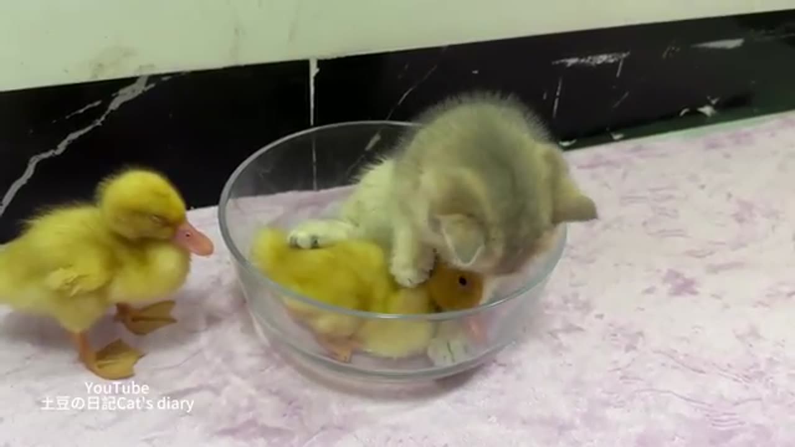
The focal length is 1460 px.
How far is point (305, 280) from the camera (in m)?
0.87
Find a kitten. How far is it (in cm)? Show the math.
Position in the image: (460, 193)
Edge pixels: (291, 241), (565, 162)
Apparent span = sqrt((565 - 291)^2 + (241 - 162)^2) = 285 px
Real span: about 16.4 cm
Distance from the camera = focal length * real span / apparent span = 1460 * 16.4 / 285 = 84.0 cm
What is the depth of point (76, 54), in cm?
92.8
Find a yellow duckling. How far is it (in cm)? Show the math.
Position in the image: (361, 293)
Edge pixels: (253, 262), (479, 329)
Apparent span = sqrt((479 - 253)^2 + (329 - 262)^2) = 236 px
Real span: about 14.1 cm
Distance from the camera = focal length * real span / apparent span = 1460 * 14.1 / 236 = 87.2 cm
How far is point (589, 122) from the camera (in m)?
1.13
